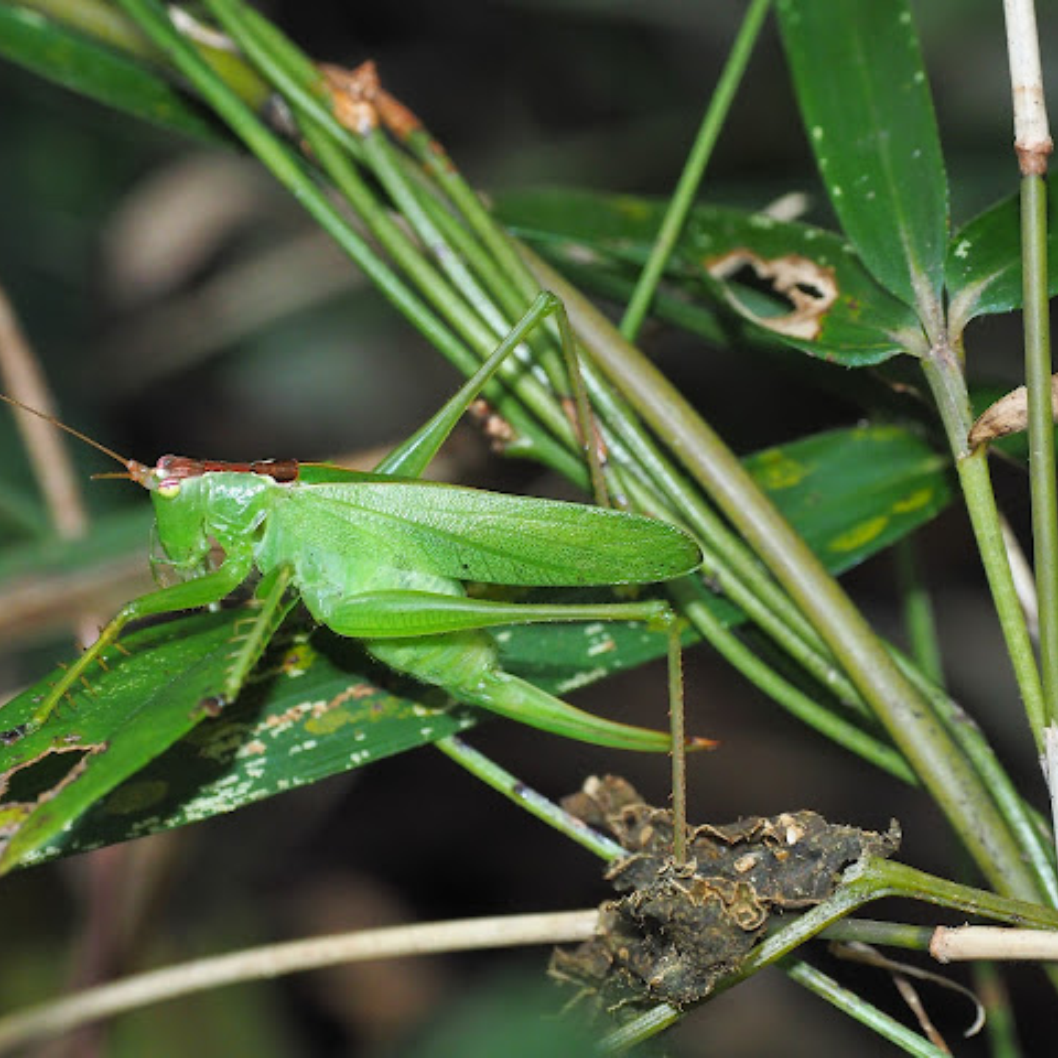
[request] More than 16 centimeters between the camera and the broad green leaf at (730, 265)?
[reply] No
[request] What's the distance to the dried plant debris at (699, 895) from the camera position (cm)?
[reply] Approx. 9.1 centimeters
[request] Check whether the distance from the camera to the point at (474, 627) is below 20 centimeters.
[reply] Yes
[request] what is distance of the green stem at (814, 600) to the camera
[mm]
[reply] Approx. 104 millimeters
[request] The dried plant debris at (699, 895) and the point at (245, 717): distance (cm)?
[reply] Approx. 2.8 centimeters
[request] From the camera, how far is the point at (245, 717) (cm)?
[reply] Approx. 10.4 centimeters
